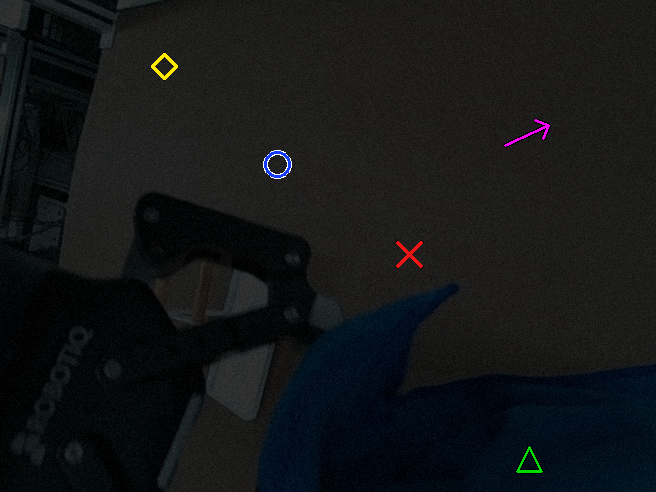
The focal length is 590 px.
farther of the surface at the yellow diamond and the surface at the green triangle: the surface at the yellow diamond
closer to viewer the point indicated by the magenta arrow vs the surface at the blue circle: the point indicated by the magenta arrow
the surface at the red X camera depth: 24 inches
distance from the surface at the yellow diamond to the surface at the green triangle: 39 inches
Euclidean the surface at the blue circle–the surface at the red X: 10 inches
